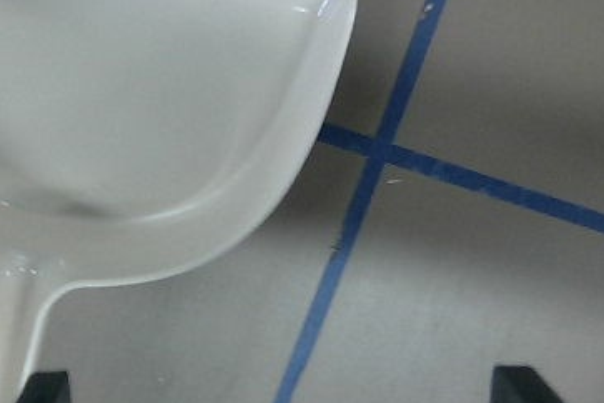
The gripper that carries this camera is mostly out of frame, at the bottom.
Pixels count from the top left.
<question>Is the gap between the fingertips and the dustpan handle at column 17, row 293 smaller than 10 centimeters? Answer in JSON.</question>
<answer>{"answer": false}</answer>
